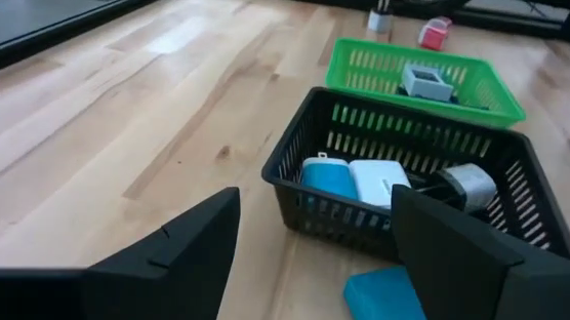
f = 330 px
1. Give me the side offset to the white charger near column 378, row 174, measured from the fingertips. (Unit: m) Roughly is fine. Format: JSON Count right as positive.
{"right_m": 0.05}
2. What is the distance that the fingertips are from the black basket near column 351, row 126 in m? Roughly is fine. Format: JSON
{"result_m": 0.16}
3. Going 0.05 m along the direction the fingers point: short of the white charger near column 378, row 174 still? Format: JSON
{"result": true}
